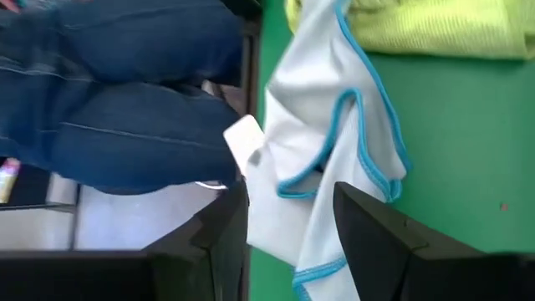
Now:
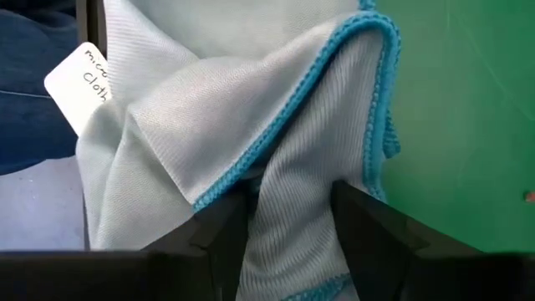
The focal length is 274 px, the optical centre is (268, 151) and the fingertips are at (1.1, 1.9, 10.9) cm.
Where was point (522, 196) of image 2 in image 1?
[499, 206]
